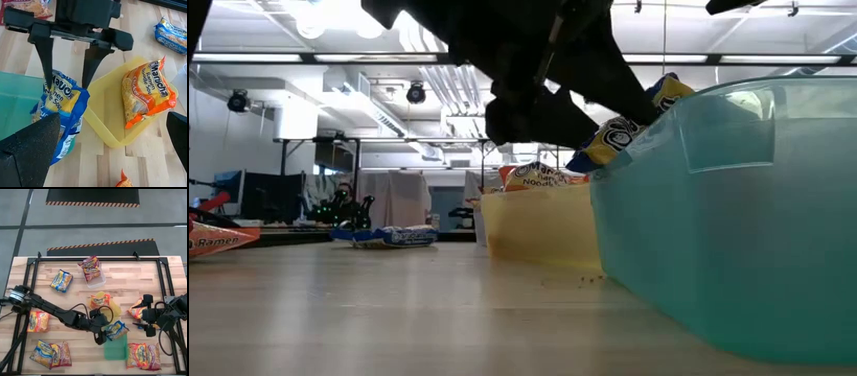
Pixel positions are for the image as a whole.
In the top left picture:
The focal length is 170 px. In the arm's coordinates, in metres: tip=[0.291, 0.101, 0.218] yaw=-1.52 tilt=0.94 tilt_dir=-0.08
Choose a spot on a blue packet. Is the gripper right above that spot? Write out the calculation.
Blue packet: pixel (61, 106)
Going straight down, the gripper lands at: (83, 170)
Error right in the picture ≈ -0.046 m
Error up in the picture ≈ 0.064 m
Picture right, in the arm's axes = (cos(yaw), sin(yaw)) = (cos(-1.52), sin(-1.52)) = (0.051, -0.999)
Picture up, in the arm's axes = (-sin(yaw), cos(yaw)) = (0.999, 0.051)
Move = error right × picture right + error up × picture up = -0.046 × (0.051, -0.999) + 0.064 × (0.999, 0.051) = (0.062, 0.049) m
Goal = tip + move = (0.291, 0.101) + (0.062, 0.049) = (0.353, 0.150) m
Distance to move = √(0.062² + 0.049²) = 0.079 m
Lined up (within 0.02 m)? 0.079 ≥ 0.02, so no
